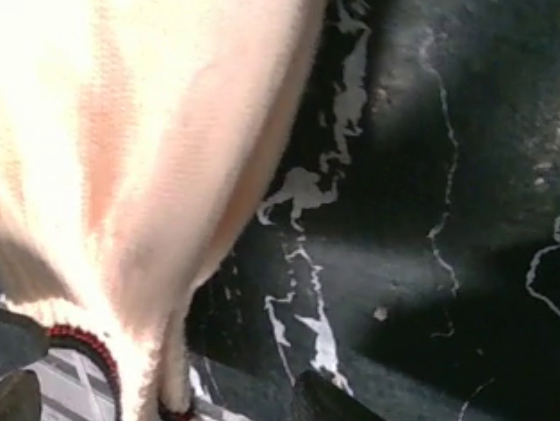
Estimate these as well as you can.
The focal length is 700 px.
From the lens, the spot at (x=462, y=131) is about 0.119 m away.
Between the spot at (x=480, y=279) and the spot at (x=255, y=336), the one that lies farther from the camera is the spot at (x=255, y=336).
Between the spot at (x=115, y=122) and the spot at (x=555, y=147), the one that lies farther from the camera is the spot at (x=115, y=122).
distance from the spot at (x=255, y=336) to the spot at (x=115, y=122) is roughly 0.066 m
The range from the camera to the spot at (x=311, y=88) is 0.133 m.
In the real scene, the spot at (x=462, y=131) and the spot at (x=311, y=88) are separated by 0.029 m, point to point.
